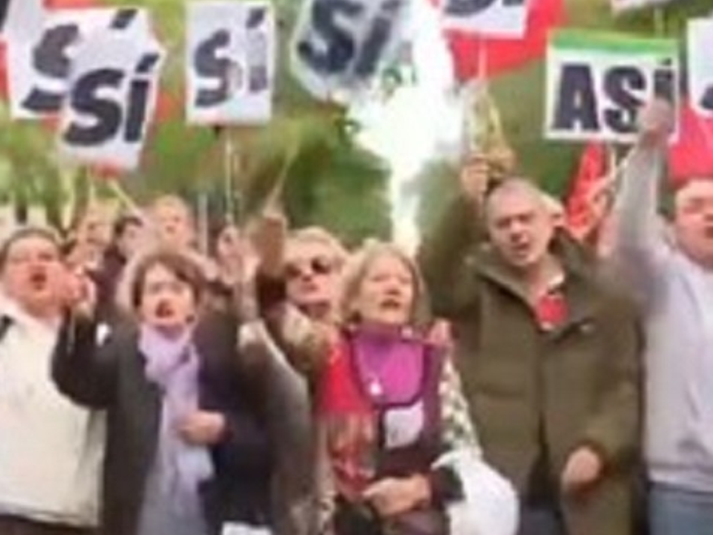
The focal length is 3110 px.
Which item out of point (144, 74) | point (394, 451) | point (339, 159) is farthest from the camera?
point (339, 159)

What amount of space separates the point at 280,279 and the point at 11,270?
1.03m

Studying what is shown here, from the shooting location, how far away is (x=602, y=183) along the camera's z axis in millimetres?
10389

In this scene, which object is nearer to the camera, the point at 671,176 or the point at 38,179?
the point at 671,176

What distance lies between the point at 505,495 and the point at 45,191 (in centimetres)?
3086

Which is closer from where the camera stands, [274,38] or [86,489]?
[86,489]

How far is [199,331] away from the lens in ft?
26.0

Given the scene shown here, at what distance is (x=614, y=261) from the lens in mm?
7694

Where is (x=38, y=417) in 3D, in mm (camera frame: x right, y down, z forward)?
(-797, 375, 7784)

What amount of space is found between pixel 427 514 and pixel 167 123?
2619 cm

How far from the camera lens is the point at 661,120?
24.9 feet

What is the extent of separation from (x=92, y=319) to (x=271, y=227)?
1210 millimetres

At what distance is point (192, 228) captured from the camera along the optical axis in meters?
9.51

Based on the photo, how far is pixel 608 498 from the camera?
7716 mm

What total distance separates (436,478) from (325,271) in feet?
4.99

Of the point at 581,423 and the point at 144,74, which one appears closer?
the point at 581,423

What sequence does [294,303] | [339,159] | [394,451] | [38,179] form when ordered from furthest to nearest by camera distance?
1. [339,159]
2. [38,179]
3. [294,303]
4. [394,451]

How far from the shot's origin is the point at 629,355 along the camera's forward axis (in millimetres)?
7674

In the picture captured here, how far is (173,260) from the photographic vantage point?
26.3 ft

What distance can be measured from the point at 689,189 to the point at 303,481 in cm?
123

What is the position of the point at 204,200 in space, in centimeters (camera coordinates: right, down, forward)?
(-78, -35, 1595)

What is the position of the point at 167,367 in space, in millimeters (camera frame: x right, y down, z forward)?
(-481, 255, 7900)

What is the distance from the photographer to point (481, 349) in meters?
7.88
